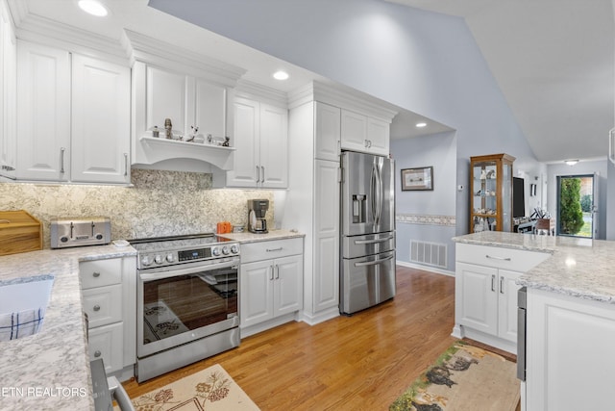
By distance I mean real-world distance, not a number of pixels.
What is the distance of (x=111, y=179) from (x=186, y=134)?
67 centimetres

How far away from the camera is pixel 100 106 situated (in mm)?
2225

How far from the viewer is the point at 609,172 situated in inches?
248

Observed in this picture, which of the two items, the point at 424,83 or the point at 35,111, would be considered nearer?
the point at 35,111

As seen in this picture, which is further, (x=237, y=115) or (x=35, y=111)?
(x=237, y=115)

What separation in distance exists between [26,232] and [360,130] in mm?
3093

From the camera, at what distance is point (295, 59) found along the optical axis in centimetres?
265

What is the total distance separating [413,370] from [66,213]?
2.93 metres

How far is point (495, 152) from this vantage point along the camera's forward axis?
6.13 meters

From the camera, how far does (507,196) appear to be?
516cm

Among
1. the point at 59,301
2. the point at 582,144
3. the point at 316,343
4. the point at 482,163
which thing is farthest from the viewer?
the point at 582,144

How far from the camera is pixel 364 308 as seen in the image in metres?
3.43

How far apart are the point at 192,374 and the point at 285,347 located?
77 cm

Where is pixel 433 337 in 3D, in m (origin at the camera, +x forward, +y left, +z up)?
(2.80, -1.19, -1.24)

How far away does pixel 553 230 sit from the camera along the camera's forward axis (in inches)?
362

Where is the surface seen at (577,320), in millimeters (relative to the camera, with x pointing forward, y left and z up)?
(1298, -1173, -498)

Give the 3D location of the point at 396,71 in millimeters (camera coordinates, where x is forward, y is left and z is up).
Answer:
(3697, -1102, 1656)

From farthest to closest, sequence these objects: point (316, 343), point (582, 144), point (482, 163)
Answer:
1. point (582, 144)
2. point (482, 163)
3. point (316, 343)

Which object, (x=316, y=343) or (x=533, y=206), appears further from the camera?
(x=533, y=206)

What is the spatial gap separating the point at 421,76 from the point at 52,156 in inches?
164

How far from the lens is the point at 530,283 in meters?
1.38

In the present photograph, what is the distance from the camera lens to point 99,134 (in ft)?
7.31

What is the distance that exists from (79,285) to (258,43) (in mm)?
2083
